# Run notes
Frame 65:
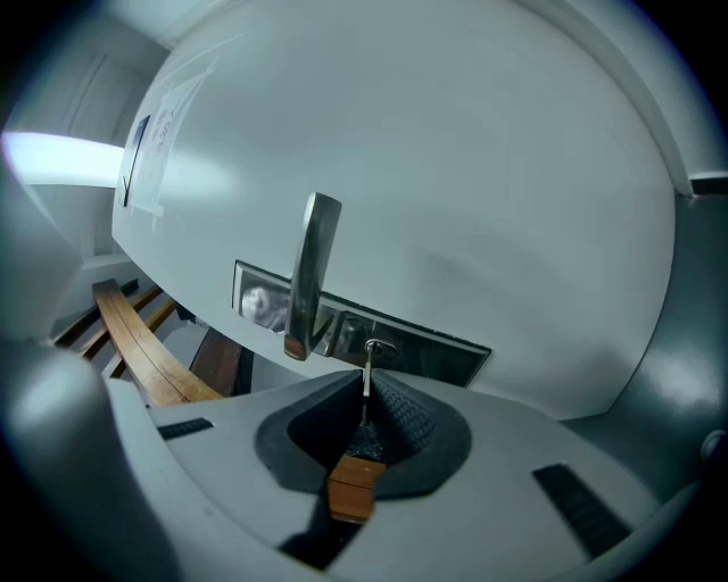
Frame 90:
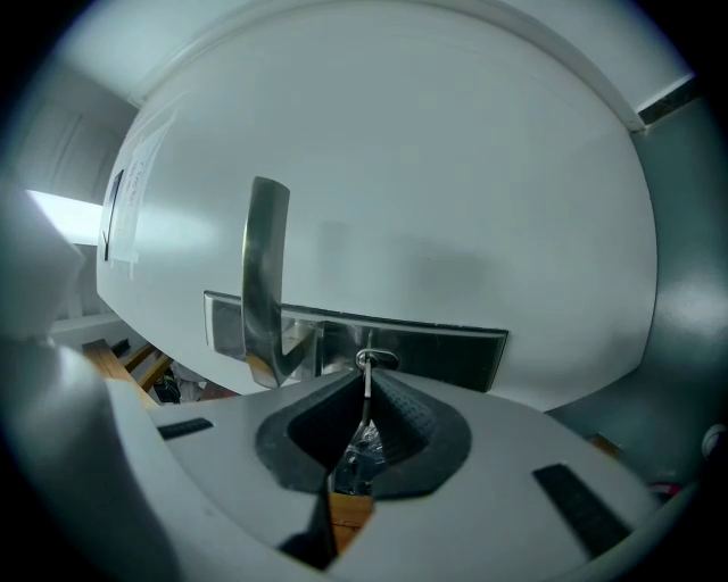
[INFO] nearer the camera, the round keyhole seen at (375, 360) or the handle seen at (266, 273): handle
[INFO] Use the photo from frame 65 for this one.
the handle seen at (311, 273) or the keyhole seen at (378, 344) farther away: keyhole
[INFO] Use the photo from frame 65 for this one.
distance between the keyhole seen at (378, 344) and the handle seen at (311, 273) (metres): 0.11
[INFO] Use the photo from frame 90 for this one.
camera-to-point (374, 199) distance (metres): 0.14
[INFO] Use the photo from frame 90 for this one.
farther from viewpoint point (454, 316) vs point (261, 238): point (454, 316)
